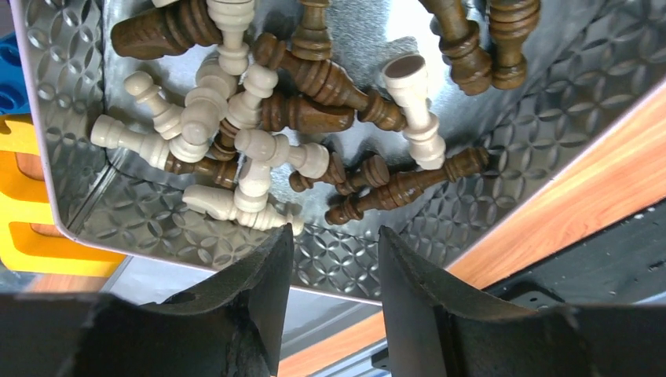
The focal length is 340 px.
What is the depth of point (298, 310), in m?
0.293
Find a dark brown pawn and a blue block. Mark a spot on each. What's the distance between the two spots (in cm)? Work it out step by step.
Dark brown pawn: at (160, 33), depth ≈ 11.4 cm
Blue block: at (15, 105), depth ≈ 12.9 cm
Difference in the image plane ≈ 6.7 cm
Depth difference = 12.9 − 11.4 = 1.5 cm
Straight-line distance = √(difference in the image plane² + depth difference²) = √(6.7² + 1.5²) = 6.9 cm
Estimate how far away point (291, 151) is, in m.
0.152
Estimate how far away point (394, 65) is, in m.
0.134
